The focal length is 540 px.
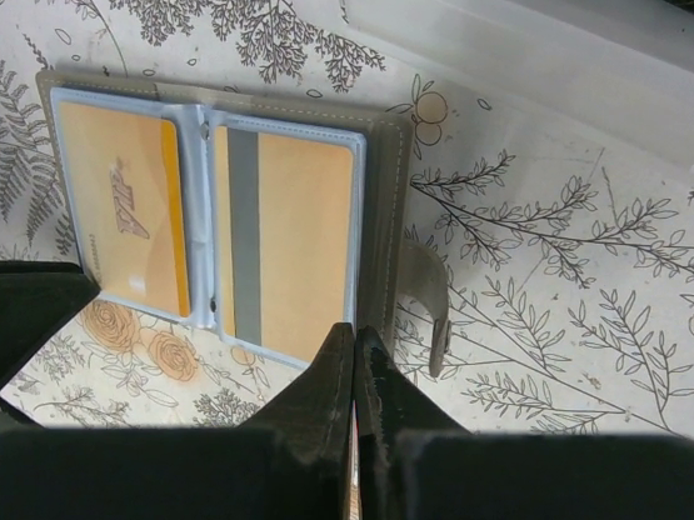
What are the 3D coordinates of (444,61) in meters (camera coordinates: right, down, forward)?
(0.023, -0.047, 0.130)

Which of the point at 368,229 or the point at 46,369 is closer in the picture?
the point at 368,229

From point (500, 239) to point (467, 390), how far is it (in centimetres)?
6.1

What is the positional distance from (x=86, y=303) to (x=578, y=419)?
0.211 metres

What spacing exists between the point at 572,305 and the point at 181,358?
177mm

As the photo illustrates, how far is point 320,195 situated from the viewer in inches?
7.07

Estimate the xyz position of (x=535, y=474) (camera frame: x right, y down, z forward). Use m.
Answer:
(0.011, 0.013, 0.031)

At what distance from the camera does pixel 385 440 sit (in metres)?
0.073

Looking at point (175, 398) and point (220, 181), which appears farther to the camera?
point (175, 398)

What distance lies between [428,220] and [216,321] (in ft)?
0.330

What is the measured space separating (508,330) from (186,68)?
14.9 centimetres

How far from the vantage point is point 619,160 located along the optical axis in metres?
0.152

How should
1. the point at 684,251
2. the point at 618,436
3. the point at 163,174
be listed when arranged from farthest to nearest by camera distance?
1. the point at 163,174
2. the point at 684,251
3. the point at 618,436

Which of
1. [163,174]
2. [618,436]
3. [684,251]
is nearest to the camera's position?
[618,436]

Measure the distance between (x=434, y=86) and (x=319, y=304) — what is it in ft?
0.278

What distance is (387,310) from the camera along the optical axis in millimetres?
201

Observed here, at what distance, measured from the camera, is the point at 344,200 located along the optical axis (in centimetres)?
17.7

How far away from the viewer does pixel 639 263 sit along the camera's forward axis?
159mm

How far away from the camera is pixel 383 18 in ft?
0.422

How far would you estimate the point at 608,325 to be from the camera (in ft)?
0.555

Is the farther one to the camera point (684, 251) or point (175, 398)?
point (175, 398)

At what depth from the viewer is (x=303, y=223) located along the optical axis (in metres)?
0.187

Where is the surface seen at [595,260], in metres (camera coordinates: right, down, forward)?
(0.076, 0.000, 0.164)
